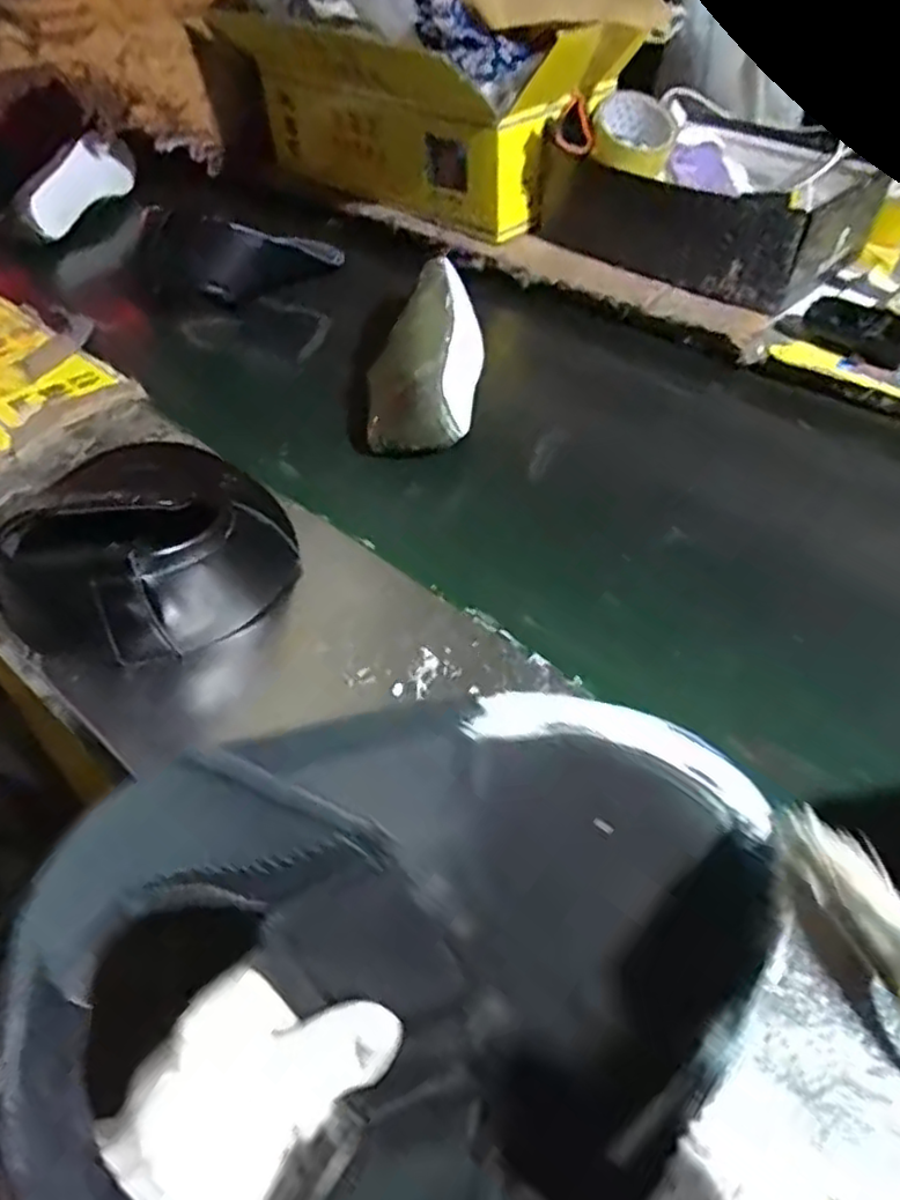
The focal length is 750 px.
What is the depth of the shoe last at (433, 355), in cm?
70.3
